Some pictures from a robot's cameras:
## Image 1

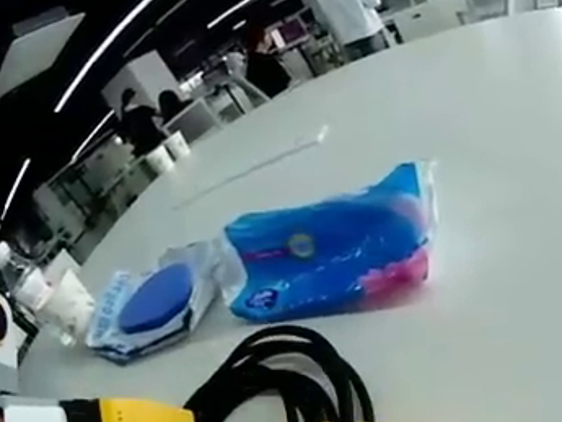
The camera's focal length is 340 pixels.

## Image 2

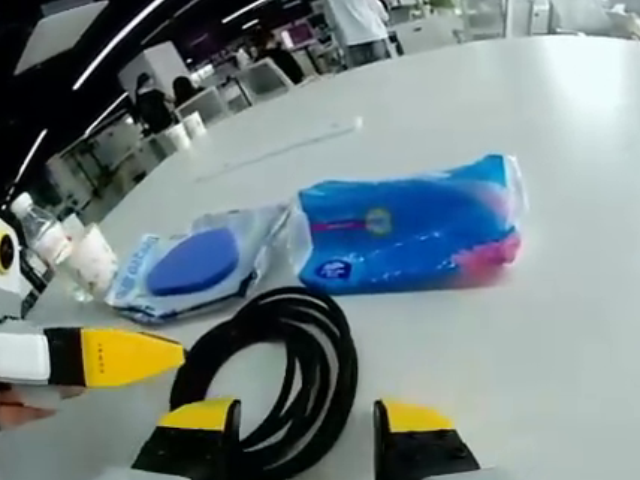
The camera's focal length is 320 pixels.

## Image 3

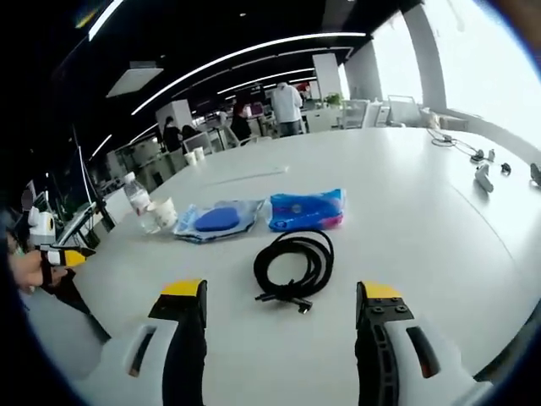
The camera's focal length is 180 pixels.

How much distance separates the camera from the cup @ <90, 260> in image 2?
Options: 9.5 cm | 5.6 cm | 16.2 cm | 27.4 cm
27.4 cm

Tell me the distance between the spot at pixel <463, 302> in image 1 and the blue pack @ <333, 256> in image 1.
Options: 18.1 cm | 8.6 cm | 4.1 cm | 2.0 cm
8.6 cm

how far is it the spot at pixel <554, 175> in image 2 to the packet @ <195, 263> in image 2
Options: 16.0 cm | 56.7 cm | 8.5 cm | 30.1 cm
30.1 cm

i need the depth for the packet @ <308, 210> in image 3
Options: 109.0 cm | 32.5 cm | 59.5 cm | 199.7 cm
32.5 cm

